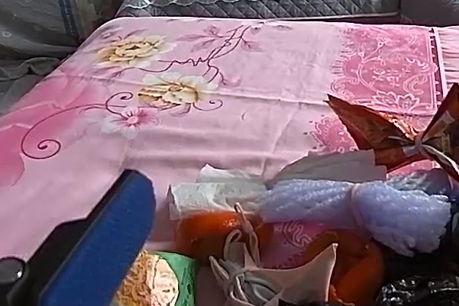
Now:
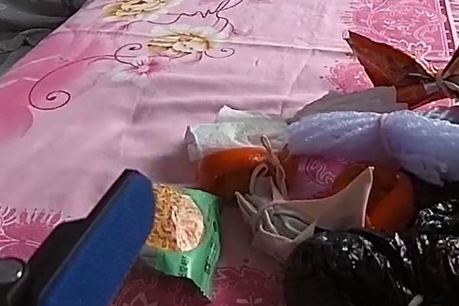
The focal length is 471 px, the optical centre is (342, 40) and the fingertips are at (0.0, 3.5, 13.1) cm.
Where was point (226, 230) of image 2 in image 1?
[201, 291]
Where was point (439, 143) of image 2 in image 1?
[408, 217]
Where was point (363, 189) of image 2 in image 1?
[327, 265]
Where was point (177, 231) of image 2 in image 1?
[151, 295]
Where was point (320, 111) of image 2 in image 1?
[296, 175]
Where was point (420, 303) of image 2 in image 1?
out of view
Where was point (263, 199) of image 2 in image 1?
[235, 265]
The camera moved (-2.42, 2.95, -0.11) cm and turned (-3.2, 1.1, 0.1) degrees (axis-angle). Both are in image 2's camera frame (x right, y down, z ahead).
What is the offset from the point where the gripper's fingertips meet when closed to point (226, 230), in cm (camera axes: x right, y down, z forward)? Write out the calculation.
Same point in image 1: (201, 291)
Lens distortion: too large to triangulate
Depth ≈ 28.3 cm
Right of the camera ≈ -7.6 cm
Down from the camera ≈ 12.4 cm
From the fingertips = (right, down, depth) − fingertips = (-7.6, 12.4, 28.3) − (0.0, 3.5, 13.1) = (-7.6, 8.9, 15.2) cm
Would the fingertips close on that exact spot? no
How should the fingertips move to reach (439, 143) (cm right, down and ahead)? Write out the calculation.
Same point in image 1: (408, 217)
Lens distortion: too large to triangulate
Depth ≈ 28.0 cm
Right of the camera ≈ 5.9 cm
Down from the camera ≈ 6.4 cm
From the fingertips = (right, down, depth) − fingertips = (5.9, 6.4, 28.0) − (0.0, 3.5, 13.1) = (5.9, 2.9, 14.9) cm
Would the fingertips close on that exact spot? no
